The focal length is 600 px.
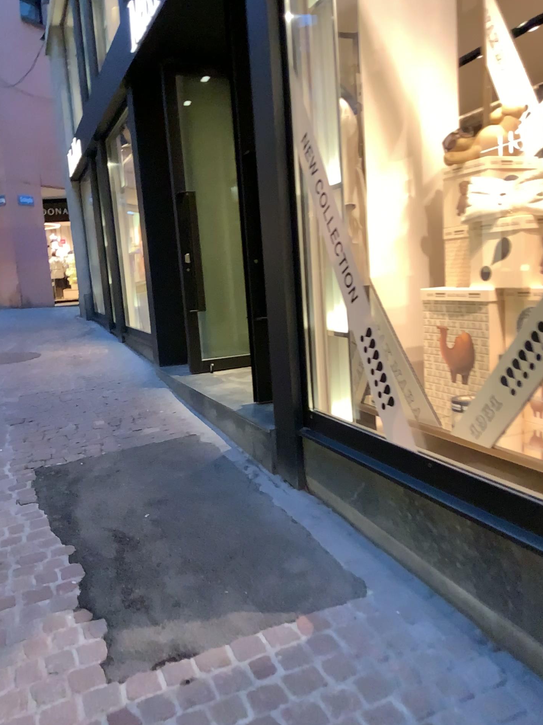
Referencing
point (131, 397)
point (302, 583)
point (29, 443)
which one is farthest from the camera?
point (131, 397)

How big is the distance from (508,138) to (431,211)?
0.50 metres

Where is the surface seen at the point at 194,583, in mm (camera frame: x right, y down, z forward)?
(-288, 827, 2269)

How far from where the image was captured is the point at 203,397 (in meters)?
4.38

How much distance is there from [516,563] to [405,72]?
2464 millimetres

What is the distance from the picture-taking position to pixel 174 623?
204 centimetres

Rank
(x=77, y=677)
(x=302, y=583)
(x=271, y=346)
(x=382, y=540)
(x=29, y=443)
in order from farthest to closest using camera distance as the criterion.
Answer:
(x=29, y=443) → (x=271, y=346) → (x=382, y=540) → (x=302, y=583) → (x=77, y=677)

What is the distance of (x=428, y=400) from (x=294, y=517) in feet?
2.87

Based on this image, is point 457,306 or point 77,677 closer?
point 77,677

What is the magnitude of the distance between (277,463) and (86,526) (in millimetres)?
1001

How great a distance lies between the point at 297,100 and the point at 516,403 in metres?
1.66

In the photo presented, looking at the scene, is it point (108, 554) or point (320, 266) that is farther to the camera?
point (320, 266)

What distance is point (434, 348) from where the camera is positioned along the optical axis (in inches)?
119

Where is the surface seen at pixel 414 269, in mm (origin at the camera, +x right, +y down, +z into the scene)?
(767, -501, 3234)

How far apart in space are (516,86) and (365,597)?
2404 millimetres

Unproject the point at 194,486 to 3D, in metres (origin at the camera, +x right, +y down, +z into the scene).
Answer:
(-0.41, 0.65, 3.19)

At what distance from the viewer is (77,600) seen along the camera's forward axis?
2.20 meters

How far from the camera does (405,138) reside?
3160mm

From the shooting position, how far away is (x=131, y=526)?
276cm

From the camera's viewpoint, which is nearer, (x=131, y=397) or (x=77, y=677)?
(x=77, y=677)

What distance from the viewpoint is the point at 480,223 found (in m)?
2.63

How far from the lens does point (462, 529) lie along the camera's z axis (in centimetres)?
196

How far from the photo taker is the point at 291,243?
2873mm
